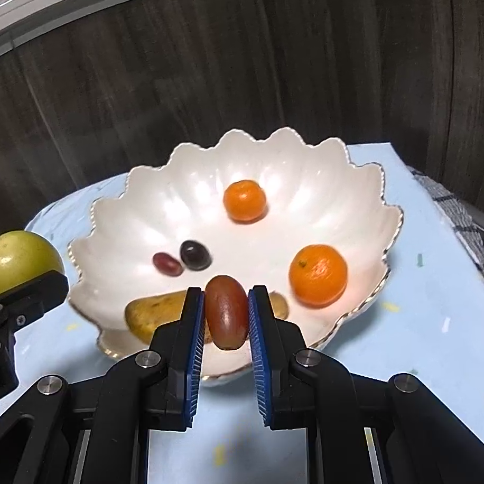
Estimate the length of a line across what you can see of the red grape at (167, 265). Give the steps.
True size ≈ 3.2 cm
Endpoints: (153, 256), (181, 274)
Size in the image = √((181 - 153)² + (274 - 256)²) = 33 px
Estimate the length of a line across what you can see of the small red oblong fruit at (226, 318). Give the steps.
True size ≈ 2.8 cm
Endpoints: (226, 275), (226, 351)
Size in the image = 351 - 275 = 76 px
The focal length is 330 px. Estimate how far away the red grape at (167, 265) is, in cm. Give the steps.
Distance from the camera = focal length × true size / size in the image = 330 × 3.2 / 33 = 32.0 cm
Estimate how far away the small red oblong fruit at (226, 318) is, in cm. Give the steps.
Distance from the camera = focal length × true size / size in the image = 330 × 2.8 / 76 = 12.2 cm
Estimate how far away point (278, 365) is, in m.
0.074
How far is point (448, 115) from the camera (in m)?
0.315
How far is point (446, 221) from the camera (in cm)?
26.6
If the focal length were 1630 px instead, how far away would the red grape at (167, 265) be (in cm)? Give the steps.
Distance from the camera = focal length × true size / size in the image = 1630 × 3.2 / 33 = 158.1 cm
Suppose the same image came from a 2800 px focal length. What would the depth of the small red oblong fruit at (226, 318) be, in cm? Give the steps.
Distance from the camera = focal length × true size / size in the image = 2800 × 2.8 / 76 = 103.2 cm
